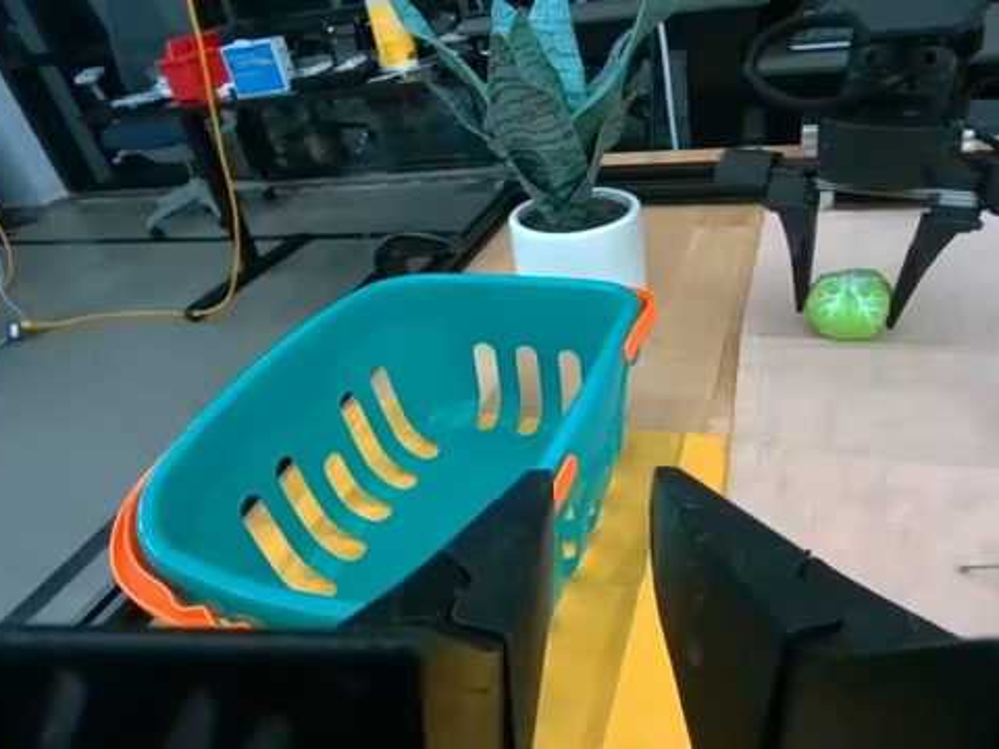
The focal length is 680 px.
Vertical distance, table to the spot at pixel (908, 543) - 0 mm
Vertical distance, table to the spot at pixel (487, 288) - 89 mm
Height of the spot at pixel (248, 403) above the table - 97 mm
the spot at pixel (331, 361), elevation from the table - 84 mm
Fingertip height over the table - 166 mm
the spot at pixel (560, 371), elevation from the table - 35 mm
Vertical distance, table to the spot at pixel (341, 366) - 78 mm
